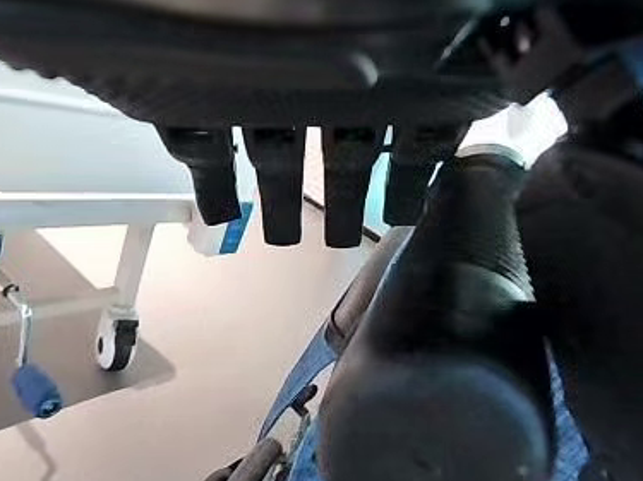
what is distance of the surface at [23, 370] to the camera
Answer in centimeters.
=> 54.3
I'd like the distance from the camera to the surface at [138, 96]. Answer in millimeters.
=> 75
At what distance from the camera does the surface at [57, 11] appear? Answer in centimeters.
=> 5.5
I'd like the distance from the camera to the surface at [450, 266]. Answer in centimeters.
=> 7.1
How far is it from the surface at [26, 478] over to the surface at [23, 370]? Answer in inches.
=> 10.6
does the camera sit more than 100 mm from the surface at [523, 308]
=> no
